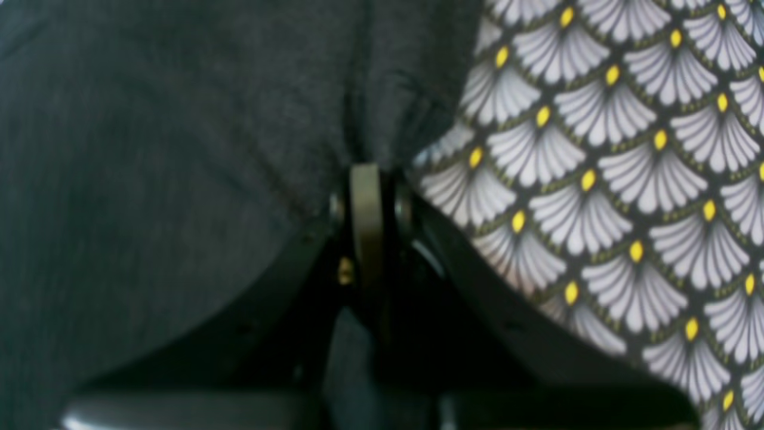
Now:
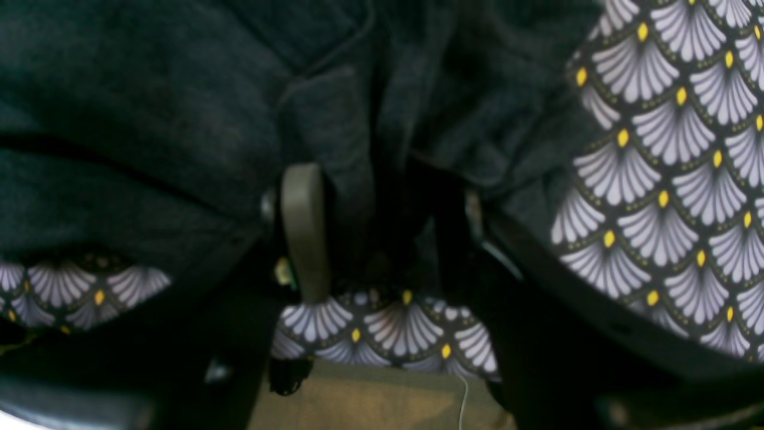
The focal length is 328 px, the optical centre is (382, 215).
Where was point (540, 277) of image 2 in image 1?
on the gripper
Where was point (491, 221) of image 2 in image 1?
on the gripper
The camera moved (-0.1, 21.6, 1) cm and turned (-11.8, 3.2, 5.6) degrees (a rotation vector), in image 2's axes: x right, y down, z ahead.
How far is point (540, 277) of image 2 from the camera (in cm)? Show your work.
Same point in image 1: it moves with the camera, so can't triangulate
Depth by eye ≈ 6.8 cm
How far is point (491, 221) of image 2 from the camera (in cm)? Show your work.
Same point in image 1: it moves with the camera, so can't triangulate
Depth by eye ≈ 8.5 cm
